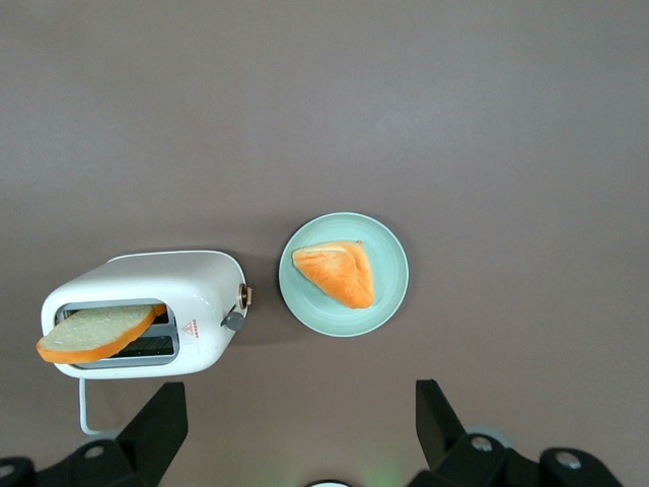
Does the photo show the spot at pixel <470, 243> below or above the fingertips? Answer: The spot at pixel <470, 243> appears above the fingertips in the photo.
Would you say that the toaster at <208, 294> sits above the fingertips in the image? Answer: Yes.
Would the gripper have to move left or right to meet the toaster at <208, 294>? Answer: Left for the toaster at <208, 294>.
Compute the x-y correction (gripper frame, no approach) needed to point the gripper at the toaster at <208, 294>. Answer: You'd move 5.6 in left and 2.0 in down.
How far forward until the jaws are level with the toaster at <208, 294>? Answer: Approx. 12.7 in.
